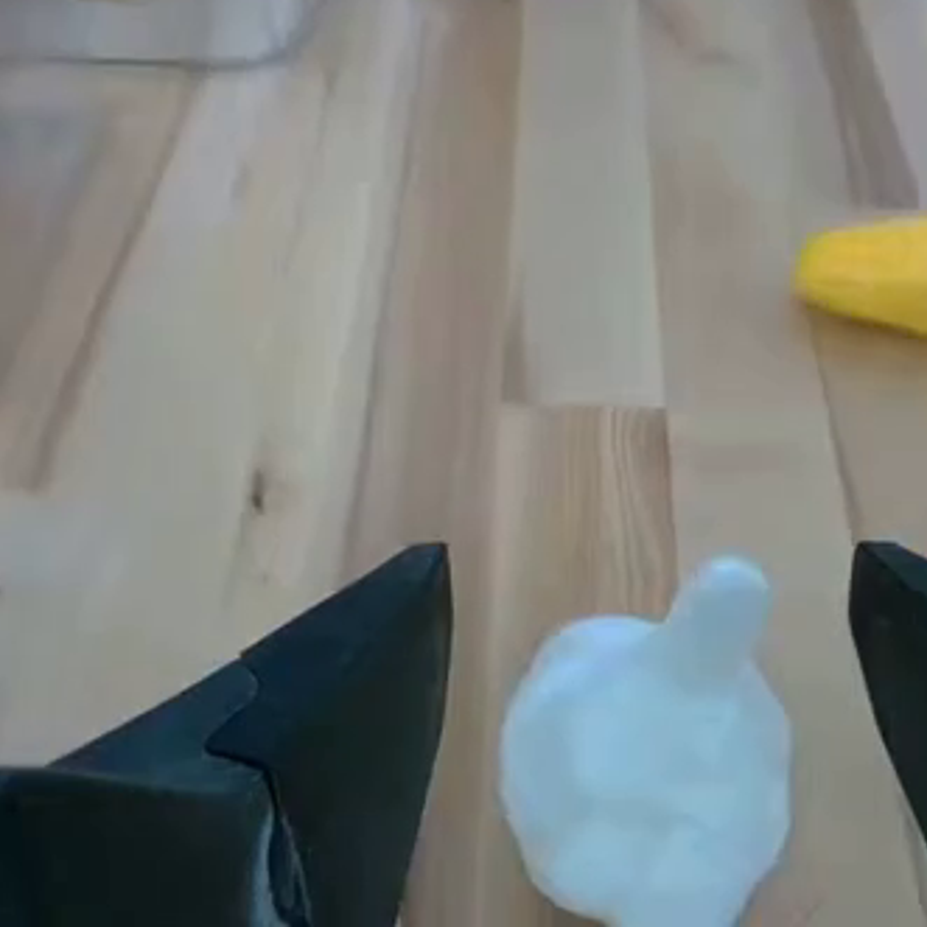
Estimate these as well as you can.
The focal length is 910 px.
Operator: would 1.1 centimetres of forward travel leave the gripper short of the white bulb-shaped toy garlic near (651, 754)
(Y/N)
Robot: Y
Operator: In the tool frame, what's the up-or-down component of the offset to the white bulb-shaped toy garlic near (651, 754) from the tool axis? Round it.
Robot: I'd say 5 centimetres down.
